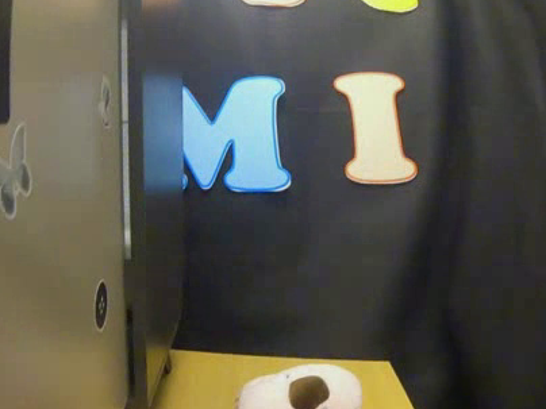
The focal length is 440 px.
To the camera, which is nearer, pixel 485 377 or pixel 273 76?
pixel 485 377

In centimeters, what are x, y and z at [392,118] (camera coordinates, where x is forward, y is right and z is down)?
(90.8, 26.7, -21.8)

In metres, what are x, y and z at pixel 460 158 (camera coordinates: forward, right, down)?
(0.897, 0.420, -0.131)

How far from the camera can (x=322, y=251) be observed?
34.89 inches

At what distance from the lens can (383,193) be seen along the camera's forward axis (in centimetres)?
90.0

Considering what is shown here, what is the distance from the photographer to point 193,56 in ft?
2.914

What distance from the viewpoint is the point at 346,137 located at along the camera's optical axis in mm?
900

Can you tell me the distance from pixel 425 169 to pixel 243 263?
457 mm

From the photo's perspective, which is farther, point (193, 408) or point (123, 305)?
point (193, 408)

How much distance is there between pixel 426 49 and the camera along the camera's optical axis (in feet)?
3.007

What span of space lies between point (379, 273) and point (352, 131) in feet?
1.104

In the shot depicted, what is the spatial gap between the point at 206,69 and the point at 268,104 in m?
0.156

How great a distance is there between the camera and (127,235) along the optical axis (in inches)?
15.40

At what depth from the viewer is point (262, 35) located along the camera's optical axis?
2.957 feet

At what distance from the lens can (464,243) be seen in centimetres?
86.4

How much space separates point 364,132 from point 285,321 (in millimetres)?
479

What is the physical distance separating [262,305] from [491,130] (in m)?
0.652

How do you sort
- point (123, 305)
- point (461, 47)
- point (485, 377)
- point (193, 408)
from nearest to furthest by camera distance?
point (123, 305)
point (193, 408)
point (485, 377)
point (461, 47)

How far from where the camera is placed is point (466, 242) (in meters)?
0.857

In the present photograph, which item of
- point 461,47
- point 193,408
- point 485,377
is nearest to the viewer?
point 193,408

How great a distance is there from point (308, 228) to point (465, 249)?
1.131 ft

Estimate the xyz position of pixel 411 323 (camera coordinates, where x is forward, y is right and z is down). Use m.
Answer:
(0.904, 0.322, 0.277)

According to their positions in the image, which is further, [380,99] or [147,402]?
[380,99]
